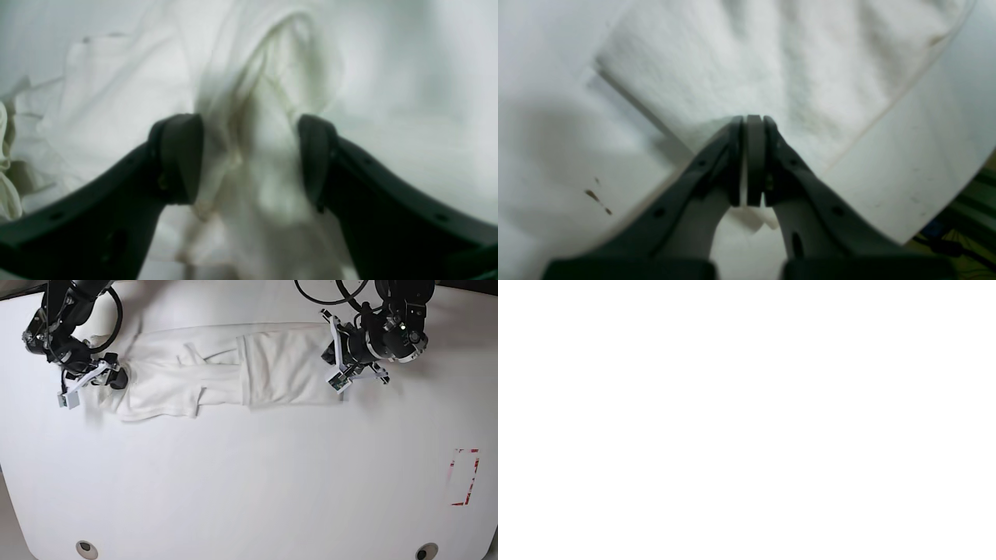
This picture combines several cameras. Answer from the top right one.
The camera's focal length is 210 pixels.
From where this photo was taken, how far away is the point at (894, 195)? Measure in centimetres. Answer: The depth is 15.5 centimetres.
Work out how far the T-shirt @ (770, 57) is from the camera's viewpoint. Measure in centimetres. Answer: It's about 13.7 centimetres away.
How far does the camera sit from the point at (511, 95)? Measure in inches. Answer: 5.4 inches from the camera.
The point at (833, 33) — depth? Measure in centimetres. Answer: Depth: 13.6 centimetres.
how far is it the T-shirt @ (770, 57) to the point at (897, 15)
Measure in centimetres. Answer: About 8.5 centimetres apart.
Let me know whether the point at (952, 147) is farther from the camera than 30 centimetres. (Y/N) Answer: N.
